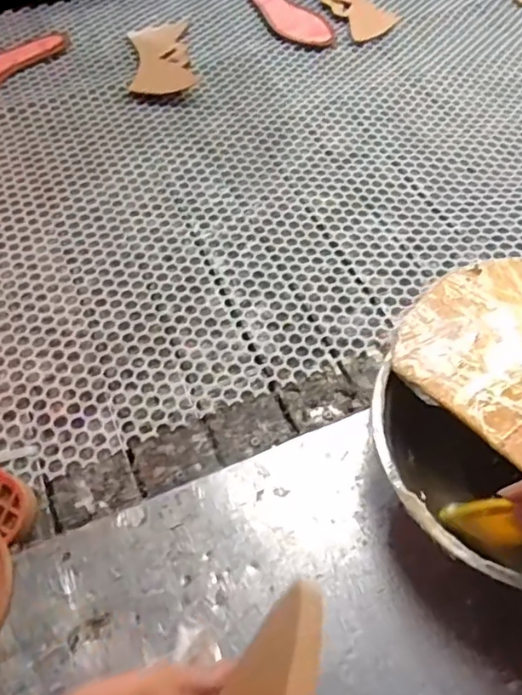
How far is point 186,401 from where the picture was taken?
19.65 inches

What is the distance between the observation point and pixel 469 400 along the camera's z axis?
381 mm

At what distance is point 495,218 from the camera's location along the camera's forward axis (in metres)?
0.614

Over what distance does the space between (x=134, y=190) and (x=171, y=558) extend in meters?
0.432

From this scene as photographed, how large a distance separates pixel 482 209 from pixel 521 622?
431 mm

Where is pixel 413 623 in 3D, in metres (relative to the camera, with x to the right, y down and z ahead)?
(0.098, 0.178, 0.362)

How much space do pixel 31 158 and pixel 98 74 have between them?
18.6 cm

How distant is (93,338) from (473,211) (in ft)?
1.381

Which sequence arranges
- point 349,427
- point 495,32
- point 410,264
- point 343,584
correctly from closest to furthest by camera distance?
point 343,584 < point 349,427 < point 410,264 < point 495,32

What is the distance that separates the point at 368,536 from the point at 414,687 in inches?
3.75

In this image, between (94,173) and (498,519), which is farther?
(94,173)

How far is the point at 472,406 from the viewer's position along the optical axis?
1.238ft

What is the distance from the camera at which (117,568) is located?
0.392 m

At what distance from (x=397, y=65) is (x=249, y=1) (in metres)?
0.276

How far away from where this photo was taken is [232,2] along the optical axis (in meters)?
0.923

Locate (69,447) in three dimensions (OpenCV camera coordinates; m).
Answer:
(-0.157, 0.082, 0.479)

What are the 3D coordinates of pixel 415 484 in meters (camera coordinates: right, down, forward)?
(0.112, 0.100, 0.413)

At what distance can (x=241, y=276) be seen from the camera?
23.16 inches

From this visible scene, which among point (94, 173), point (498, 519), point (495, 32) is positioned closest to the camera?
point (498, 519)

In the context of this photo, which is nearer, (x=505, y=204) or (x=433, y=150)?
(x=505, y=204)

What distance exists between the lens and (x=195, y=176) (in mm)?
685

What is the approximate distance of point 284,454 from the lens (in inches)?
17.27

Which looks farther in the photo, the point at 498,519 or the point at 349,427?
the point at 349,427
